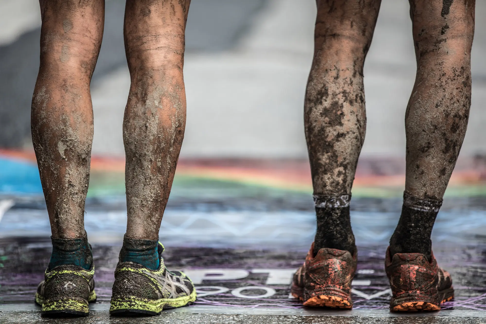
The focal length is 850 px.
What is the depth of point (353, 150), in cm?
162.4
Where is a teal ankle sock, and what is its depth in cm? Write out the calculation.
Location: (71, 252)
Edges: (52, 251), (92, 254)
Apparent span = √((92 − 52)² + (254 − 251)²) = 40 px
Real span ≈ 7.1 cm
Depth = focal length × real span / apparent span = 850 × 7.1 / 40 = 150.9 cm
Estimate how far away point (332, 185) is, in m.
1.615
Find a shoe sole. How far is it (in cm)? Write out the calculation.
Location: (147, 305)
Edges: (110, 309), (195, 299)
Apparent span = √((195 − 110)² + (309 − 299)²) = 86 px
Real span ≈ 14.7 cm
Depth = focal length × real span / apparent span = 850 × 14.7 / 86 = 145.3 cm
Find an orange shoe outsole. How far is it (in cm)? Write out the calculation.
Location: (419, 306)
Edges: (391, 309), (453, 297)
Apparent span = √((453 − 391)² + (309 − 297)²) = 63 px
Real span ≈ 11.2 cm
Depth = focal length × real span / apparent span = 850 × 11.2 / 63 = 151.1 cm
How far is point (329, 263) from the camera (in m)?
1.561
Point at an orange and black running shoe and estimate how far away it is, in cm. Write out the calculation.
Location: (417, 283)
Edges: (385, 264), (448, 301)
Apparent span = √((448 − 385)² + (301 − 264)²) = 73 px
Real span ≈ 13.2 cm
Depth = focal length × real span / apparent span = 850 × 13.2 / 73 = 153.7 cm
